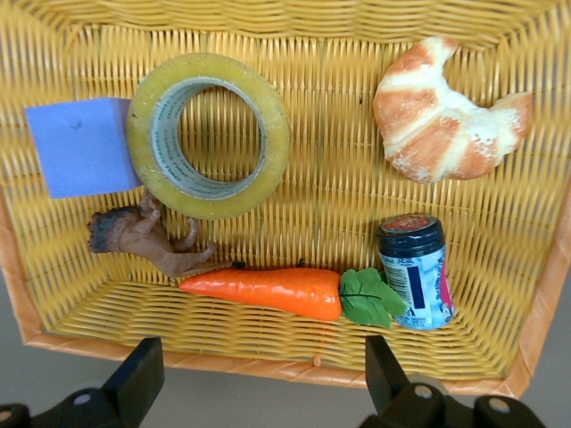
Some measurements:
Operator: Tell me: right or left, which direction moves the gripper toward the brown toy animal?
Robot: Left.
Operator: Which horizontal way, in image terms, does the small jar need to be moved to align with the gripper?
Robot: Left.
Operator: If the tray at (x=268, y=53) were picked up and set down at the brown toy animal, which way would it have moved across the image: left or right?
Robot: Left.
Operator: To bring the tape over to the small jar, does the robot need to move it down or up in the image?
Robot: Down.
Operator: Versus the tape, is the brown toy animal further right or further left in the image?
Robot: Left.
